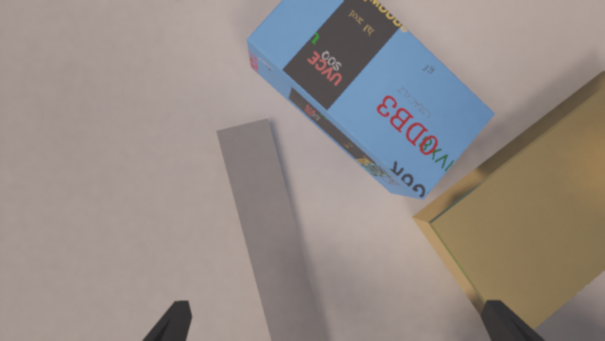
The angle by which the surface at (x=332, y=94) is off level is 0 deg.
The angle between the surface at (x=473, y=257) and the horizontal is 0 deg.
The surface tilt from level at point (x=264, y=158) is 0 deg.
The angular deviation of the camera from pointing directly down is 6 deg.
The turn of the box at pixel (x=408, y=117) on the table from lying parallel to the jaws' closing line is 41 deg.
